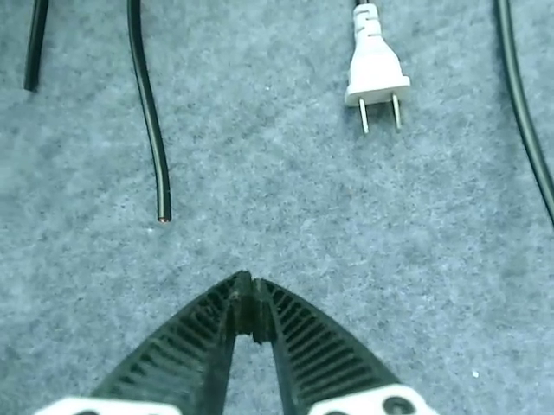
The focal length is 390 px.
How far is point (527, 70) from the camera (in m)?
0.156
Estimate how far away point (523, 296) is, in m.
0.150
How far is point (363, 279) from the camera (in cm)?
15.6
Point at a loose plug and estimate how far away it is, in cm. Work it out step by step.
Pixel: (376, 71)
Edge pixels: (350, 65), (402, 70)
Size in the image = √((402 - 350)² + (70 - 65)²) = 52 px
Physical size ≈ 2.0 cm
Distance = focal length · physical size / size in the image = 390 · 2.0 / 52 = 15.0 cm
